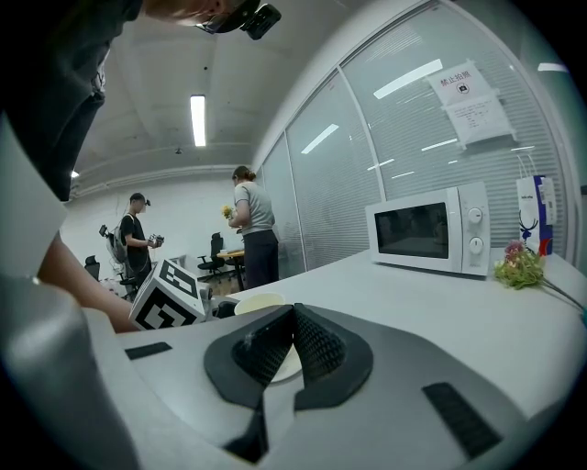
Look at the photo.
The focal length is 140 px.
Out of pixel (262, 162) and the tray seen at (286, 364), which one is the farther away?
Farther: pixel (262, 162)
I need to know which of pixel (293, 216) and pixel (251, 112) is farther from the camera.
Pixel (251, 112), by depth.
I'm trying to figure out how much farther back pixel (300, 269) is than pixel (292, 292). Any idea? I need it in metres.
Approximately 1.42 m.
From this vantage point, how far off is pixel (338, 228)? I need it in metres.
Close to 1.15 m.
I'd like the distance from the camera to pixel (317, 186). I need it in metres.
About 1.29 m.
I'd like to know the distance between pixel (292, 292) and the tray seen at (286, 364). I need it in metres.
The distance is about 0.26 m.
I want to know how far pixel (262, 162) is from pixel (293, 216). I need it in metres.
My estimate is 1.41 m.
